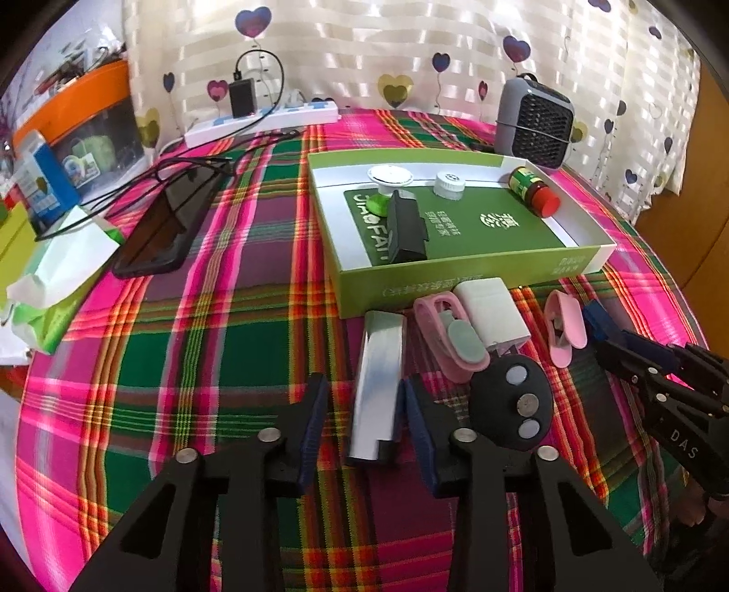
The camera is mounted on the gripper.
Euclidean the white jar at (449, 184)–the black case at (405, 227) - 96 mm
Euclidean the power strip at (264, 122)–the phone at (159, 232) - 278 mm
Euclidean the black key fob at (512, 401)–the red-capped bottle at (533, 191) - 217 mm
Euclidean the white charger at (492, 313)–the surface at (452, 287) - 27 mm
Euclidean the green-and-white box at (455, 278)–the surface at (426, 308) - 25 mm
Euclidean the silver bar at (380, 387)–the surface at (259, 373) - 60 mm
